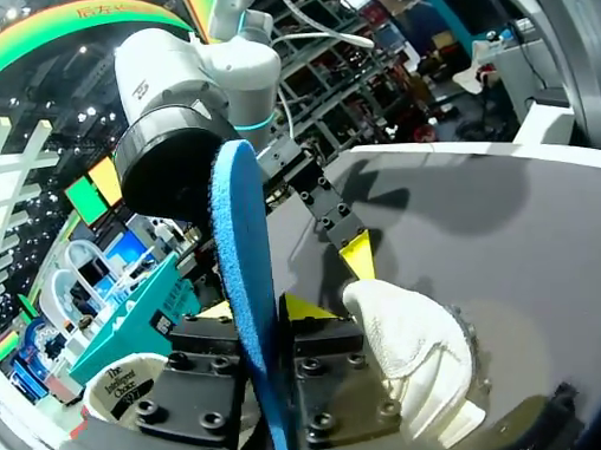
Range to the shoe seen at 417,358? No need to be exact. Reply in plain English.
Its depth is about 8 centimeters.
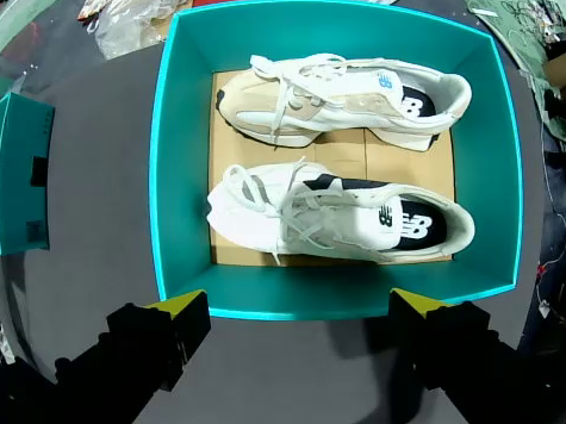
Range to the white shoes seen at 341,214? No need to be exact. Reply in plain English.
Its depth is about 23 centimeters.
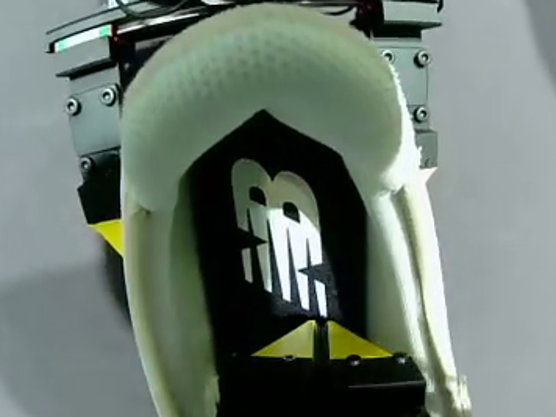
Range to the dark insole seen at 295,222? No need to be exact. Reply in plain English.
Its depth is about 11 centimeters.
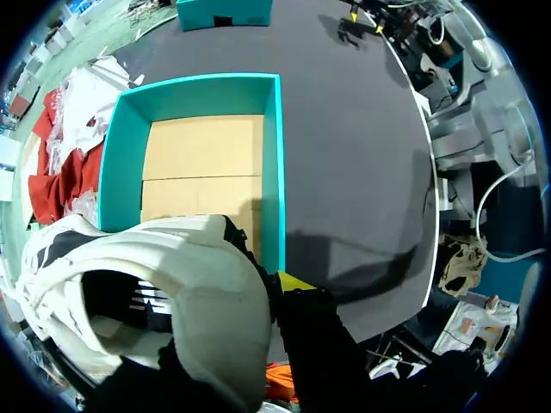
Range to pixel 309,124? No need to be exact. Reply in plain English.
Its depth is about 39 centimeters.
